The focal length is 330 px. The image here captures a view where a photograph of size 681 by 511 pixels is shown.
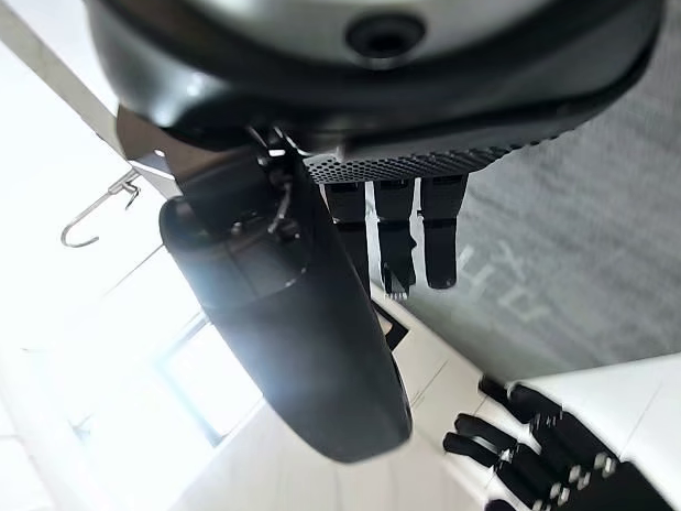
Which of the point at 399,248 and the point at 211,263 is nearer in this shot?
the point at 211,263

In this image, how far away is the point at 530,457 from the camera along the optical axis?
243 millimetres

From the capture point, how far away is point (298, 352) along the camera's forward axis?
0.075 m

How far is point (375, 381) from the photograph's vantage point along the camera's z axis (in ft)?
0.274

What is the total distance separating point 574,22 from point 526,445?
0.290 meters

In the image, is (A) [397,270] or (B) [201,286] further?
(A) [397,270]

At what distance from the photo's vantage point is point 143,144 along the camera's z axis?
61 millimetres

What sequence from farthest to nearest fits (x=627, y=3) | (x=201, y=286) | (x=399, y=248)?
(x=399, y=248) → (x=201, y=286) → (x=627, y=3)

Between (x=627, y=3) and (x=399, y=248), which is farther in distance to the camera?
(x=399, y=248)

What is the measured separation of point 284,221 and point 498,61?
4.3 cm

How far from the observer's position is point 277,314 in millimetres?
70

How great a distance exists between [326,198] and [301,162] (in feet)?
0.288

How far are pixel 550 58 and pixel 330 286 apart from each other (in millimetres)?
55

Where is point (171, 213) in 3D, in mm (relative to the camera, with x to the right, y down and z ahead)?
(-34, -9, 68)

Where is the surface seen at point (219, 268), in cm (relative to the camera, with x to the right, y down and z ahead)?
(-2.3, 0.2, 6.4)

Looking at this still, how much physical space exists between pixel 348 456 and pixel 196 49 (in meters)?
0.097

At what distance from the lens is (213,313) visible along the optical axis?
2.79 inches

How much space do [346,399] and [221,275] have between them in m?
0.044

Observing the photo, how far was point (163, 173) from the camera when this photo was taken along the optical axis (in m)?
0.064

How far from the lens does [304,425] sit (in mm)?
87

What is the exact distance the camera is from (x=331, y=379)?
8.0cm

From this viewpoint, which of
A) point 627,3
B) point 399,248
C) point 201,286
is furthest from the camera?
point 399,248

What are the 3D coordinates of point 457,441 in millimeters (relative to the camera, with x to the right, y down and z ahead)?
(104, 165, 293)
